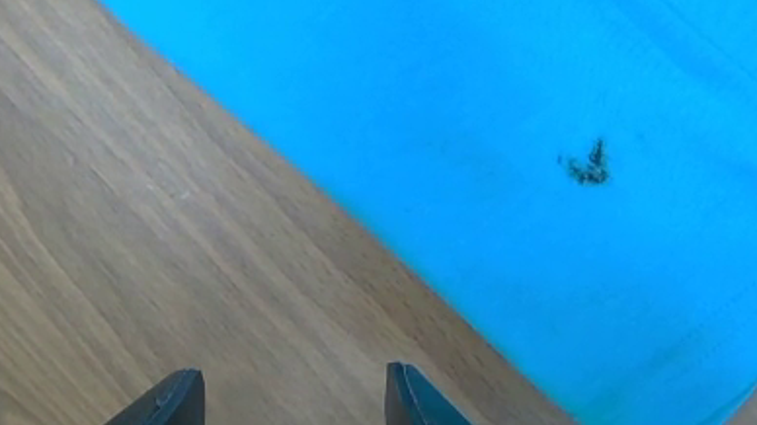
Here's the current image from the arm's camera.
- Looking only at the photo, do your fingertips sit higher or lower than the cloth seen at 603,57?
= Lower
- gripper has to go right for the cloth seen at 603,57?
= Yep
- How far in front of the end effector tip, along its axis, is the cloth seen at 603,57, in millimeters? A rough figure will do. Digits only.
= 85
